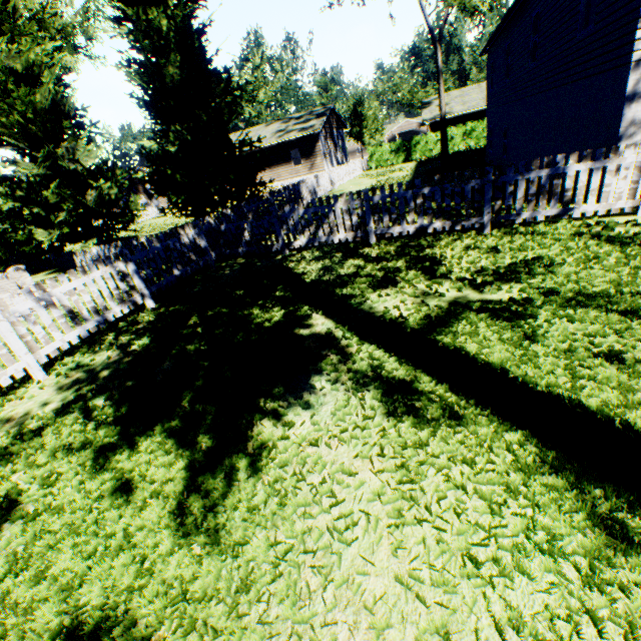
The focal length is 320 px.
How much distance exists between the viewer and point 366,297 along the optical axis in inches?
213

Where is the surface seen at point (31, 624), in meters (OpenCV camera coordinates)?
(-1.89, 1.99, 2.10)

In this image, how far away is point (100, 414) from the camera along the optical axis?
4105mm

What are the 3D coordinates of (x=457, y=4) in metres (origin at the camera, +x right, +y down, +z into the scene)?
(8.92, -20.61, 20.91)

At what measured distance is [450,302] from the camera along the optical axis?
466cm

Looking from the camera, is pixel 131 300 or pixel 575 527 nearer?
pixel 575 527

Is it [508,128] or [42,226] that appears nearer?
[42,226]

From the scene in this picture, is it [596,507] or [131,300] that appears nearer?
[596,507]

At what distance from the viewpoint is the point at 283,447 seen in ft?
9.74

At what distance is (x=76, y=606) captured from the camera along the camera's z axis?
7.11 ft

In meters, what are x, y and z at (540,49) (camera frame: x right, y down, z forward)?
(7.62, -9.39, 11.11)

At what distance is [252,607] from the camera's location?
196 cm

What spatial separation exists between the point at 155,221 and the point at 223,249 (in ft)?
101

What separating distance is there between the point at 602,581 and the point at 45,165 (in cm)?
1926

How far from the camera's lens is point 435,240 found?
7449 mm

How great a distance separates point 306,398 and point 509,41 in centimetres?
2037

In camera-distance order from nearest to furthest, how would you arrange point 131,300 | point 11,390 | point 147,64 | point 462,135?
1. point 11,390
2. point 131,300
3. point 147,64
4. point 462,135

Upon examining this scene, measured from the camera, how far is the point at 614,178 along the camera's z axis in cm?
711

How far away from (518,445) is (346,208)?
6938mm

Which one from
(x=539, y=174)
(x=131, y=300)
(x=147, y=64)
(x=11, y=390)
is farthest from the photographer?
(x=147, y=64)

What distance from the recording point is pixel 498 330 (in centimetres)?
386

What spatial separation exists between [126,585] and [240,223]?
29.1 feet

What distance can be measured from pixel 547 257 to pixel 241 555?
591 cm
